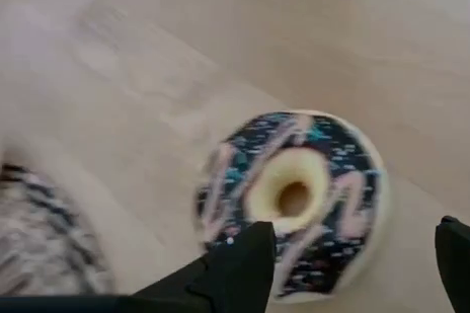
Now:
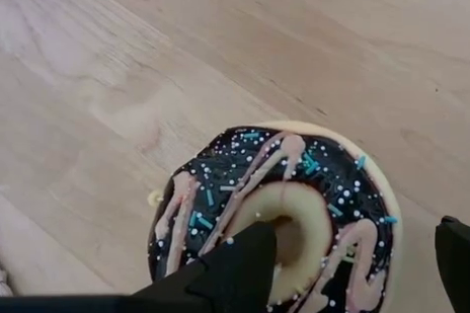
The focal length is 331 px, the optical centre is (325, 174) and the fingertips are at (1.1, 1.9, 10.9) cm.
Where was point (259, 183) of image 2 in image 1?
[278, 148]
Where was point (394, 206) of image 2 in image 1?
[380, 163]
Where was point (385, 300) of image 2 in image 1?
[372, 231]
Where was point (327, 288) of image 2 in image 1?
[326, 220]
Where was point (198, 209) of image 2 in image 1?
[234, 165]
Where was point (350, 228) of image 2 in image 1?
[343, 177]
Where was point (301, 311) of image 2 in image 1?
[305, 237]
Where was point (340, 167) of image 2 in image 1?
[338, 135]
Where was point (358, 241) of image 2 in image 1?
[349, 186]
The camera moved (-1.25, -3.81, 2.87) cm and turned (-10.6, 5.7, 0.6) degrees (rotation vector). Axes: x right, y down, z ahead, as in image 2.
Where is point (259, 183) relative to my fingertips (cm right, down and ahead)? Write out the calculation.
In image 1: (278, 148)
Lens distortion: small
Corrected for the turn = (278, 148) rotated by (10.6, -5.7, -0.6) degrees = (241, 84)
Disparity in y = 84 - 183 = -99 px
Pixels from centre = 84 - 174 = -90 px
Depth = (focal length * move down - pixels from centre * move ahead) / disparity = (331 * (-3.81) - (-90) * 2.87) / (-99) = (-1261.11 - (-258.3)) / (-99) = -1002.81 / (-99) = 10.1 cm
Right of the camera = (x - centre x) * depth / focal length = (259 - 325) * 10.1 / 331 = -2.0 cm
Down from the camera = (y - centre y) * depth / focal length = (183 - 174) * 10.1 / 331 = 0.3 cm
From the fingertips = (right, down, depth) - fingertips = (-2.0, 0.3, 10.1) - (1.1, 1.9, 10.9) = (-3.1, -1.6, -0.8) cm
Would closing now pinch that exact spot? maybe
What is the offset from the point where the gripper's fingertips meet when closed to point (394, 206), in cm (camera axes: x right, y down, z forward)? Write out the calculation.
In image 1: (380, 163)
Lens distortion: small
Corrected for the turn = (380, 163) rotated by (10.6, -5.7, -0.6) degrees = (347, 101)
Disparity in y = 101 - 206 = -105 px
Pixels from centre = 101 - 174 = -73 px
Depth = (focal length * move down - pixels from centre * move ahead) / disparity = (331 * (-3.81) - (-73) * 2.87) / (-105) = (-1261.11 - (-209.51)) / (-105) = -1051.6 / (-105) = 10.0 cm
Right of the camera = (x - centre x) * depth / focal length = (394 - 325) * 10.0 / 331 = 2.1 cm
Down from the camera = (y - centre y) * depth / focal length = (206 - 174) * 10.0 / 331 = 1.0 cm
From the fingertips = (right, down, depth) - fingertips = (2.1, 1.0, 10.0) - (1.1, 1.9, 10.9) = (1.0, -0.9, -0.9) cm
Would closing now pinch that exact spot? maybe
